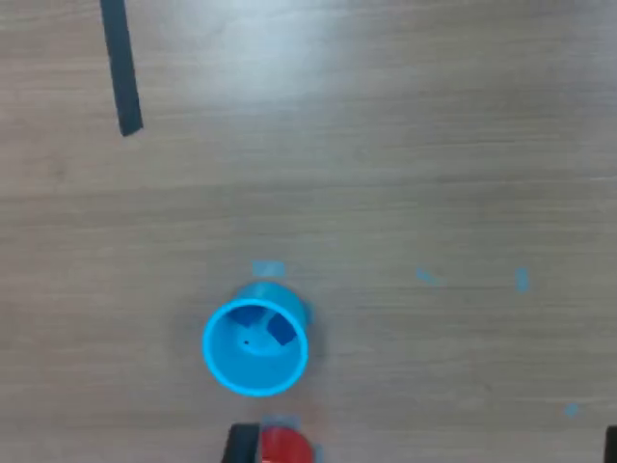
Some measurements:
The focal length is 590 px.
Depth reading at the blue bin near (254, 338)? Reply in plain English.
Answer: It's about 619 mm away.
What's the length of the vector from the blue bin near (254, 338) to the spot at pixel (187, 140)? Reply in plain English.
Answer: Best guess: 215 mm.
Looking at this photo, what's the depth of the spot at pixel (378, 106)? Reply in plain English.
Answer: 553 mm.
Tell me how far into the scene the spot at pixel (289, 23) sits, measured from the camera. Reply in plain English.
Answer: That's 541 mm.
How much distance lies between the spot at pixel (57, 245) and the spot at pixel (289, 23), point to point? Reply in plain English.
Answer: approx 328 mm
How far is it from the spot at pixel (383, 433) over to the spot at pixel (340, 177)? Reply in plain English.
Answer: Straight line: 285 mm.
how far is it the spot at pixel (378, 106) to the spot at pixel (358, 268)
Reply in plain English.
Answer: The distance is about 161 mm.
I'd like the distance from the camera to the spot at pixel (340, 177). Reply in plain English.
Answer: The spot at pixel (340, 177) sits about 574 mm away.
